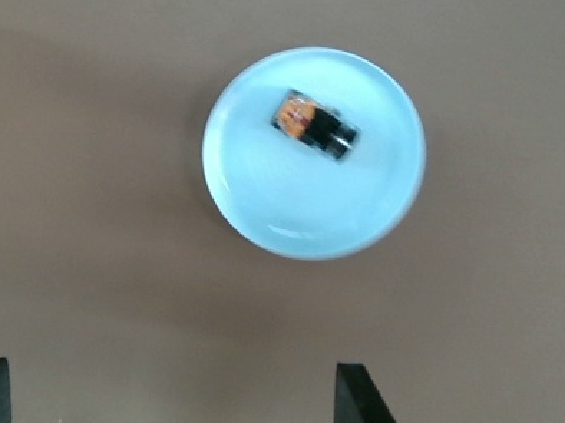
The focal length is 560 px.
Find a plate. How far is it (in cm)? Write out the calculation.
Location: (301, 204)
Edges: (202, 153), (425, 153)
Apparent span = 425 - 202 = 223 px
Real span ≈ 18.9 cm
Depth = focal length · real span / apparent span = 560 · 18.9 / 223 = 47.5 cm
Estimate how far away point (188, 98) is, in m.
0.486
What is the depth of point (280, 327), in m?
0.543
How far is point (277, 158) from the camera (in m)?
0.491
